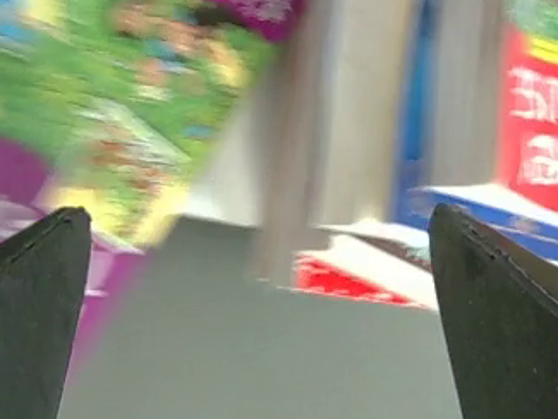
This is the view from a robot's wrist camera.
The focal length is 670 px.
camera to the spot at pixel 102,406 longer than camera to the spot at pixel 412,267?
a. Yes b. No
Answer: a.
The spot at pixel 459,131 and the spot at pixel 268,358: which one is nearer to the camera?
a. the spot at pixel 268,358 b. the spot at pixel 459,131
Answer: b.
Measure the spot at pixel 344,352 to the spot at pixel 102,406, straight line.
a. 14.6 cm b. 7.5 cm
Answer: a.
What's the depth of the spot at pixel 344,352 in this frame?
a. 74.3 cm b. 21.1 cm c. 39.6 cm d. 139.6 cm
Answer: c.
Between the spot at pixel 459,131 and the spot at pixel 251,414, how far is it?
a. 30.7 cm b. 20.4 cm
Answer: b.
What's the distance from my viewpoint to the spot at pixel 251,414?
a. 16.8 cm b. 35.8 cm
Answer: b.
